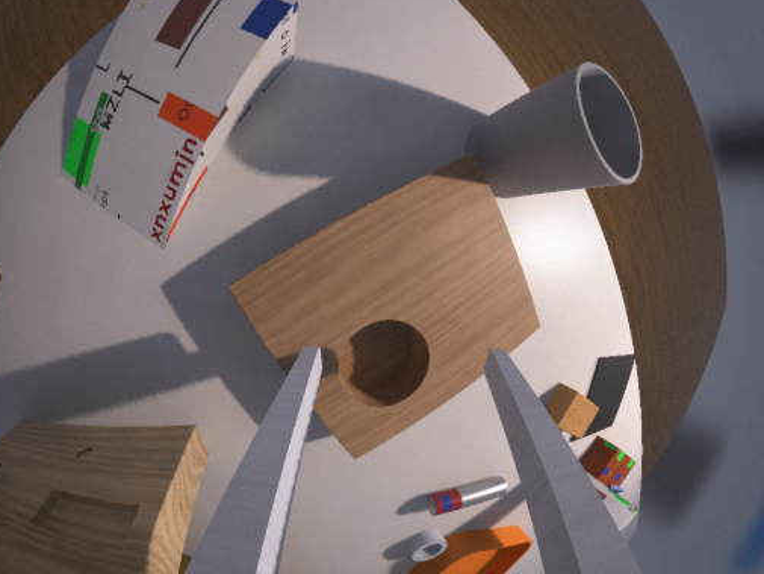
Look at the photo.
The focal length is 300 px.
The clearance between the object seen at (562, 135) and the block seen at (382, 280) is 1.2 centimeters.
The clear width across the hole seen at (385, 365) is 4.4 centimeters.
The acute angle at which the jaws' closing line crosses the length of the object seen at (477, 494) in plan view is 4°.
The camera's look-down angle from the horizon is 72°.
